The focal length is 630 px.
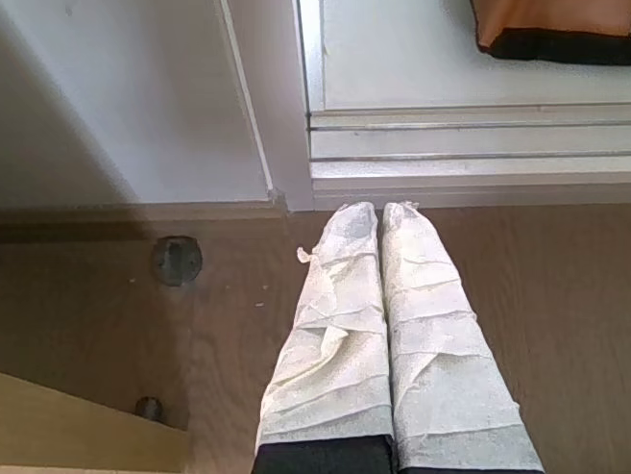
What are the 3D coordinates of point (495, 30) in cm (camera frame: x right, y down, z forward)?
(19.3, -22.1, 68.2)

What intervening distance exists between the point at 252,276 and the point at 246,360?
103 millimetres

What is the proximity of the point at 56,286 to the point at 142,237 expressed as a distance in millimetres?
123

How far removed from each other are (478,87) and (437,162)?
0.378ft

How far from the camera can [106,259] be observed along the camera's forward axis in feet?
2.570

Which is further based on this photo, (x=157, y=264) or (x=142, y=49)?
(x=157, y=264)

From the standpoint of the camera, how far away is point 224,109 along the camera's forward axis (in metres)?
0.557

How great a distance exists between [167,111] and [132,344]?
1.039 ft

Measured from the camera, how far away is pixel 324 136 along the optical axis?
0.759 meters

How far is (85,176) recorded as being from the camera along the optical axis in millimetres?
658

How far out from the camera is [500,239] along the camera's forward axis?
778mm

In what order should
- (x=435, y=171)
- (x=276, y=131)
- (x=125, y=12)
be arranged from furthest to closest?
(x=435, y=171) > (x=276, y=131) > (x=125, y=12)

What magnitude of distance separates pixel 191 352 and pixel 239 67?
0.365m

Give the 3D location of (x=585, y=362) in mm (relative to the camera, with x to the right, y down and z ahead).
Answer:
(311, 146, 720)

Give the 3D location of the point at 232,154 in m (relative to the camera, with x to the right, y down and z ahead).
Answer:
(-0.083, -0.082, 0.631)

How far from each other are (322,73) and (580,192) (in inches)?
13.55

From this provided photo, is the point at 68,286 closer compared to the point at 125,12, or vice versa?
the point at 125,12

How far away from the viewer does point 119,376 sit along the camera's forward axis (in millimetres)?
728

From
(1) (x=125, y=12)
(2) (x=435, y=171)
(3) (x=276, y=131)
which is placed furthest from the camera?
(2) (x=435, y=171)

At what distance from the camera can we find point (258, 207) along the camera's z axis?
29.07 inches

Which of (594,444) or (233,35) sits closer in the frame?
(233,35)

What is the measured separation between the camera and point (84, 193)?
69.7 centimetres

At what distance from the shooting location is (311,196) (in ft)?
2.509
